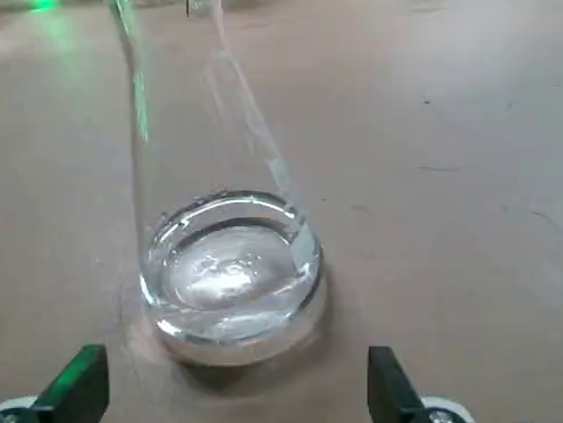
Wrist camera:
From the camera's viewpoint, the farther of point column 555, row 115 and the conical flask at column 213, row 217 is point column 555, row 115.
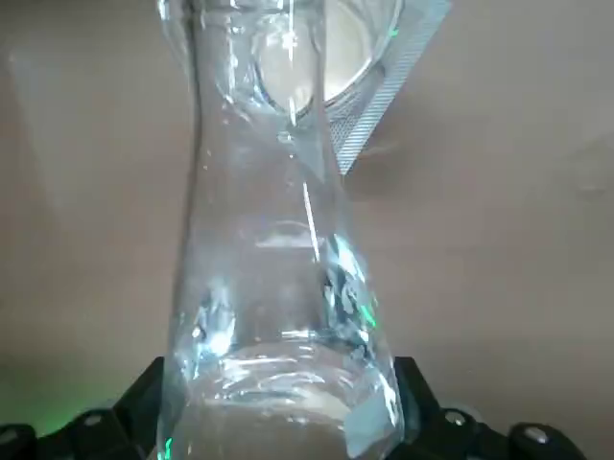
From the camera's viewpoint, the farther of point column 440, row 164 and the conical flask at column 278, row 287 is point column 440, row 164.
